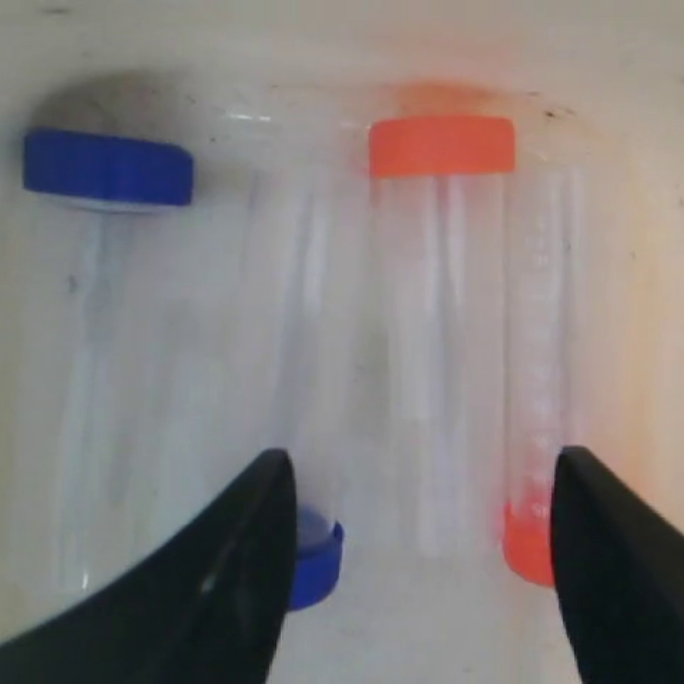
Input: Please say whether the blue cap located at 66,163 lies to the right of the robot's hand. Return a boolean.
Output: False
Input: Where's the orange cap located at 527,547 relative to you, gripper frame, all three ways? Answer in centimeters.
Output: 2.7 centimeters to the right, then 5.1 centimeters down, then 5.1 centimeters forward.
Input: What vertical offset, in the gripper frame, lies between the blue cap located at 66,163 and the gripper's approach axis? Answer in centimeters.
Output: 5.0 centimeters up.
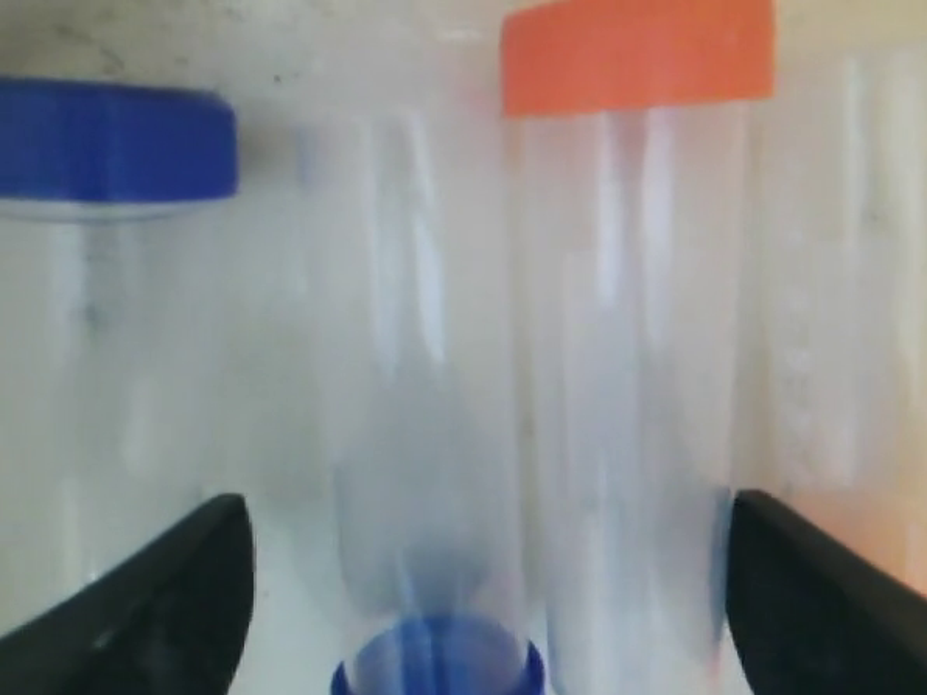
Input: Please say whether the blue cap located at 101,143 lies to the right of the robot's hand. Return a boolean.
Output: False
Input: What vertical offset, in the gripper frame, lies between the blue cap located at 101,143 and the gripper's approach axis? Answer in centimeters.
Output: 6.3 centimeters up.
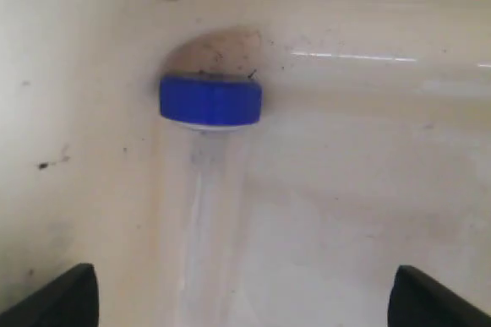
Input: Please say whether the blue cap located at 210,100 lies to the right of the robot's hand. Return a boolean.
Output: False
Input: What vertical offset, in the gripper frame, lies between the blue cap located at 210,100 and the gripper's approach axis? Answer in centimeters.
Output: 5.2 centimeters up.
